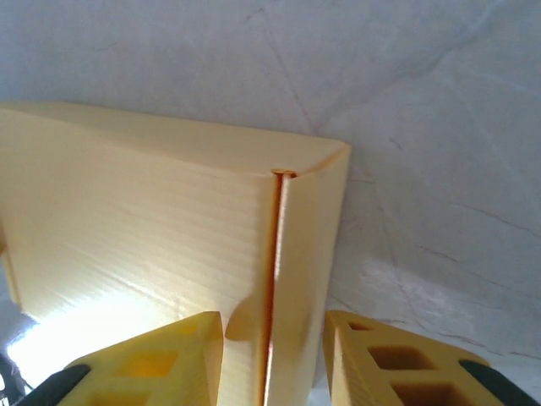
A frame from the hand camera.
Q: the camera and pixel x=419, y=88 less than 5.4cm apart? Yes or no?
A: No
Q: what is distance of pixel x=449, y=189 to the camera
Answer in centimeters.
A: About 9.4cm
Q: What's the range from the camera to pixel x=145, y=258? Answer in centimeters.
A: About 10.7cm
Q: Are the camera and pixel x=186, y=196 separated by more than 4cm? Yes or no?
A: Yes
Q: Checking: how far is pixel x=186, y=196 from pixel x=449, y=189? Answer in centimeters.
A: About 7.4cm
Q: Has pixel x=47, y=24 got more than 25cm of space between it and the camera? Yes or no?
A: No
